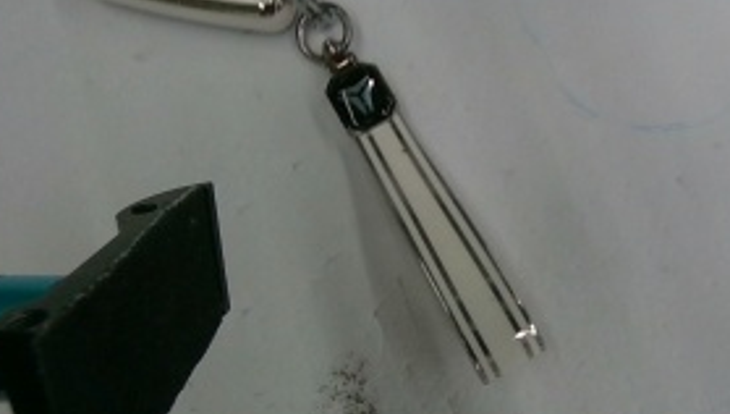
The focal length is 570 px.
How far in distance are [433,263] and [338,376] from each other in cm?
3.8

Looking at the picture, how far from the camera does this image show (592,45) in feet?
0.521

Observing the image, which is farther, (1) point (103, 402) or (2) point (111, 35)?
(2) point (111, 35)

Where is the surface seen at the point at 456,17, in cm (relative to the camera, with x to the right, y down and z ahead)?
(2.7, -5.6, 16.3)

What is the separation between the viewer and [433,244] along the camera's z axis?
152 millimetres

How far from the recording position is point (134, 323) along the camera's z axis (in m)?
0.074

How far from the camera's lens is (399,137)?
156 millimetres

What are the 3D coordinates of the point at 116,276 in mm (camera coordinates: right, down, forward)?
(-29, 8, 71)

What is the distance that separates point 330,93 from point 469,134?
0.040m

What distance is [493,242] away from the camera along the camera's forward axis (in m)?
0.154

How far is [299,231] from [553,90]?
8.2 cm

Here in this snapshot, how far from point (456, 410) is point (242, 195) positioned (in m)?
0.081

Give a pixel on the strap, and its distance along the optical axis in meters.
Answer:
(440, 231), 0.152 meters

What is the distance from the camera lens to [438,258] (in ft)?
0.496

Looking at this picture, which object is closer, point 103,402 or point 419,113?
point 103,402

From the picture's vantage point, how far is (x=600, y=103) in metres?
0.156

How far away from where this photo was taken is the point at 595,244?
15.1 centimetres
